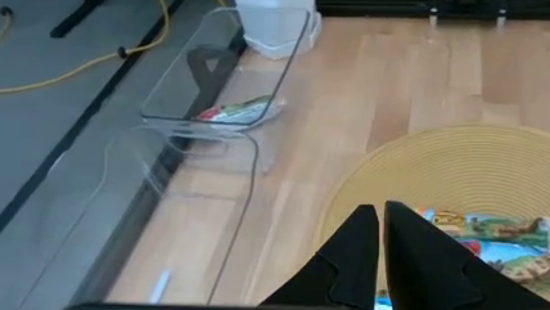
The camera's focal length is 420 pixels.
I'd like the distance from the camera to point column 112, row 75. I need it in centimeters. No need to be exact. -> Its depth is about 254 centimeters.
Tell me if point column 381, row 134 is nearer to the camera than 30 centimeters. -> No.
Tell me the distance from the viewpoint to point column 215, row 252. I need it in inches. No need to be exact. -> Estimated at 19 inches.
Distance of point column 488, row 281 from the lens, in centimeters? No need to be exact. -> 6 centimeters or so.
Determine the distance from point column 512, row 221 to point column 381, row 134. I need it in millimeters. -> They're about 196 millimeters apart.
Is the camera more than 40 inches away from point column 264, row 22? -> No.
